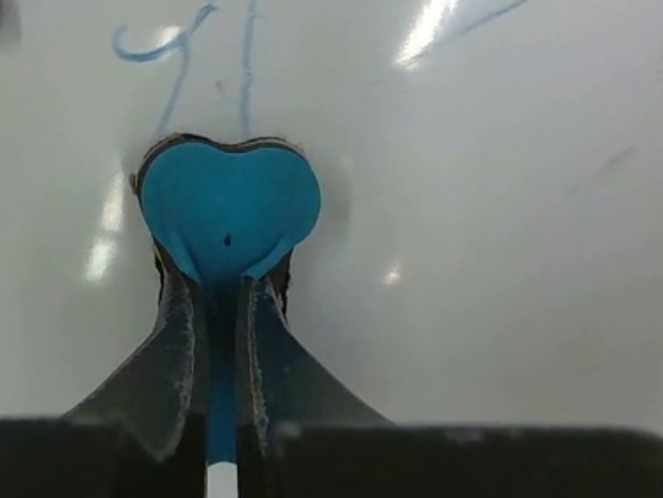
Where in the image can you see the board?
[523, 213]

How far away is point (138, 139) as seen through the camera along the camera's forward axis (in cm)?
15.0

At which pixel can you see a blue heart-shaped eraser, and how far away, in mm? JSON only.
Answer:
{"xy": [227, 203], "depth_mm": 136}

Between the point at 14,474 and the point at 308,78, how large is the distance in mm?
125

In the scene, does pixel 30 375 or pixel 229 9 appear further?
pixel 30 375

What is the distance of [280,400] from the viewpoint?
0.08 meters

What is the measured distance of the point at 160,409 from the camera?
0.08m

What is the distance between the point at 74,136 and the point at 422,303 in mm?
91

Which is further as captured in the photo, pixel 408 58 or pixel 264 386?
pixel 408 58

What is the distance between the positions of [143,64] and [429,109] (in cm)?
6.4

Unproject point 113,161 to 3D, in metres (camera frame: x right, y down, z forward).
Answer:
(-0.050, -0.020, 0.151)

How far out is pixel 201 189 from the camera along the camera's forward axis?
0.444 feet

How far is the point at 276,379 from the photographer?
9.1cm

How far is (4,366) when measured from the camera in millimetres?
169

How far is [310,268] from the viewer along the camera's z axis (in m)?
0.16

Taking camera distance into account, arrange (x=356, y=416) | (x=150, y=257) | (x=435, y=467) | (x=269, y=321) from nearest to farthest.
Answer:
(x=435, y=467) → (x=356, y=416) → (x=269, y=321) → (x=150, y=257)

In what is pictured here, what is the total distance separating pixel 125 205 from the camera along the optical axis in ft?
0.51

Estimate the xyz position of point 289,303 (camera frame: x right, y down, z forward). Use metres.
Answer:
(-0.010, 0.013, 0.163)

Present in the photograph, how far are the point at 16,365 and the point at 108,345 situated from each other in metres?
0.03
